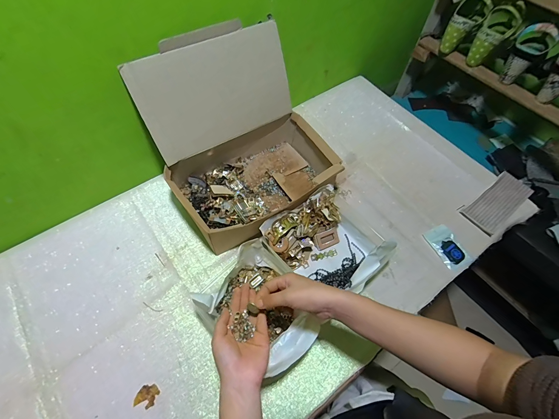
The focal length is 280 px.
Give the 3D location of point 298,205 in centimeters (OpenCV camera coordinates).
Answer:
(4.0, -0.9, 57.8)

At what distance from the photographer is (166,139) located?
1.829 feet

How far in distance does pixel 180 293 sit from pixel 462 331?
47.1 cm

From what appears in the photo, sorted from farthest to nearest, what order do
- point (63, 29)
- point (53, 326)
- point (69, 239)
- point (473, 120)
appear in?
point (473, 120) > point (69, 239) > point (53, 326) > point (63, 29)

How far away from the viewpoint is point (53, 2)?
1.262 ft

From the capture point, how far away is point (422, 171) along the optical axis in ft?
2.383

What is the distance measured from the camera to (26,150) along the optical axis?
1.551 feet

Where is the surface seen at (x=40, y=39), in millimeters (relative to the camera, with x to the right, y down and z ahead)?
(-335, -238, 397)

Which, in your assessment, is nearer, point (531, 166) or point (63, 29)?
point (63, 29)

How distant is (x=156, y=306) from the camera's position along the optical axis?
54.5 cm

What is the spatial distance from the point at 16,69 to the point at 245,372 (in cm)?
52.2

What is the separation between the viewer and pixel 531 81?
0.796 meters

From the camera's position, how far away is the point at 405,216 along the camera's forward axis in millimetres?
671

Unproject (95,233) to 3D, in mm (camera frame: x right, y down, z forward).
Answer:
(-397, 51, 612)

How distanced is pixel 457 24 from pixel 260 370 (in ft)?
3.081

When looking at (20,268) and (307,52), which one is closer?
(20,268)

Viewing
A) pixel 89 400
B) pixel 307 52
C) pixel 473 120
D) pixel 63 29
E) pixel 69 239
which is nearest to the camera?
pixel 63 29

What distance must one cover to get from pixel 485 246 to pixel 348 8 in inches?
25.88

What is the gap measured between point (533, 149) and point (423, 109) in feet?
1.189

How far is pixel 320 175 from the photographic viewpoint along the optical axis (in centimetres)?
58.8

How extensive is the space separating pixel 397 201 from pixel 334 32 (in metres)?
0.465

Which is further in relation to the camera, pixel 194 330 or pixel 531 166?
pixel 531 166

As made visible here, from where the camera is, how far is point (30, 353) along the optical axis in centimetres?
49.5
